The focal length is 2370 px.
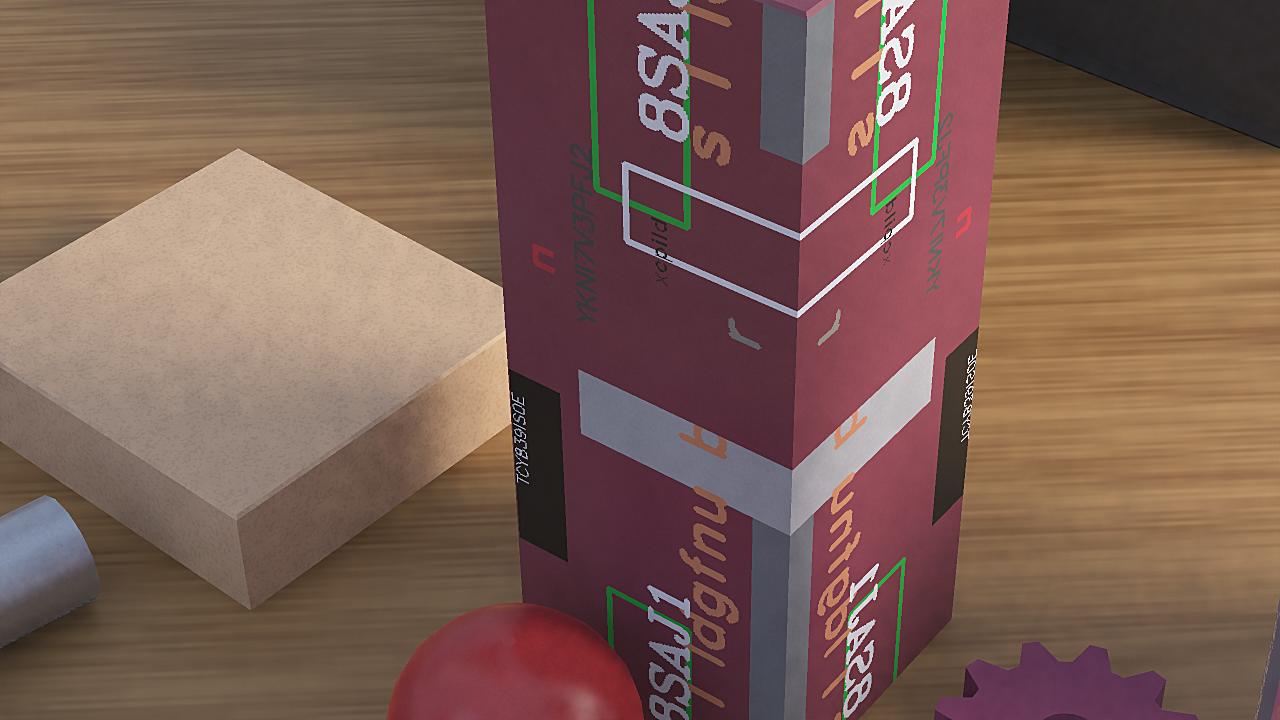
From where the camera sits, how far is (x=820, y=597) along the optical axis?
479mm

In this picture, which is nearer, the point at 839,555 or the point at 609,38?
the point at 609,38

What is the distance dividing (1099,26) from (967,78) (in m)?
0.283

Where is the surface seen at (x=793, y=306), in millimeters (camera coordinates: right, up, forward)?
(27, 10, 422)

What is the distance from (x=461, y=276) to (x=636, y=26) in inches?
7.97

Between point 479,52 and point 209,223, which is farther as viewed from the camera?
point 479,52

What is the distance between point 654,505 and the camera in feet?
1.568

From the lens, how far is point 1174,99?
713 mm

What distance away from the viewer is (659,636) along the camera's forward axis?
1.642 ft

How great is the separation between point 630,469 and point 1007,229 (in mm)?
227

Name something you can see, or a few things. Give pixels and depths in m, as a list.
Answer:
- box (249,371): 0.575 m

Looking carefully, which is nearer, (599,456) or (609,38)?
(609,38)

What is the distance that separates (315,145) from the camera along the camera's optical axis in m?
0.707

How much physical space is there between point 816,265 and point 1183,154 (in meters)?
0.307

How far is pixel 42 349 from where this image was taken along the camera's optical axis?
58.3cm

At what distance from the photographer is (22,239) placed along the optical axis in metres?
0.672

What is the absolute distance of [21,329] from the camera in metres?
0.590

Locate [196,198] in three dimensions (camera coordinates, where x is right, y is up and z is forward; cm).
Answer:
(-11.9, 4.3, 63.4)
